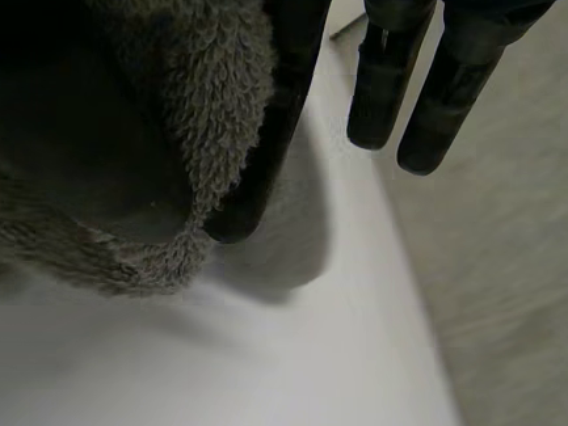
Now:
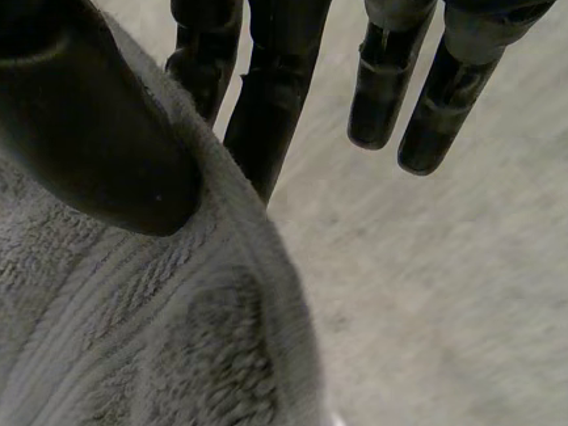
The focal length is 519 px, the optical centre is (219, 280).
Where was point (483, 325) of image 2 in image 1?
out of view
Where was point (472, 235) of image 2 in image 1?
out of view
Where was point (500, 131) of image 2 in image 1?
out of view
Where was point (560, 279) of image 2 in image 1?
out of view
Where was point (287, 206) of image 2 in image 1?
[542, 334]
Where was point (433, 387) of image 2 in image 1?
out of view
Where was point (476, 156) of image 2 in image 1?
out of view
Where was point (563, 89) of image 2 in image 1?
out of view
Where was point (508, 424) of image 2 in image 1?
out of view
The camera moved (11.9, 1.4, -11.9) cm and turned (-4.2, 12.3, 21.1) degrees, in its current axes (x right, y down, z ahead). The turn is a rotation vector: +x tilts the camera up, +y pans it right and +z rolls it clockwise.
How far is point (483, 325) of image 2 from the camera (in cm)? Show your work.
In image 1: out of view, so can't triangulate
Estimated depth ≈ 59.0 cm
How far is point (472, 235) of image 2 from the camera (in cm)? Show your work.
In image 1: out of view, so can't triangulate
Estimated depth ≈ 60.1 cm
